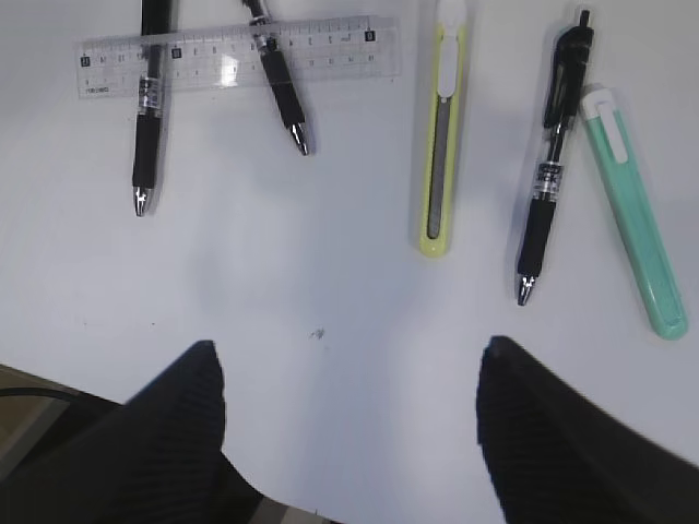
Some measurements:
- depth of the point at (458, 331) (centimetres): 28.1
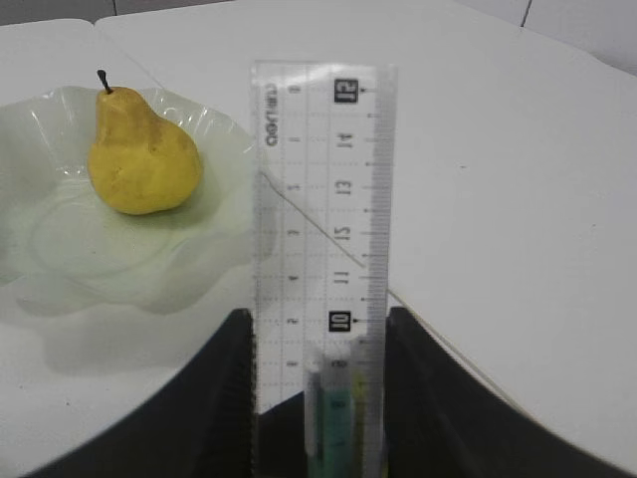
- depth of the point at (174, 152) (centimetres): 32.9
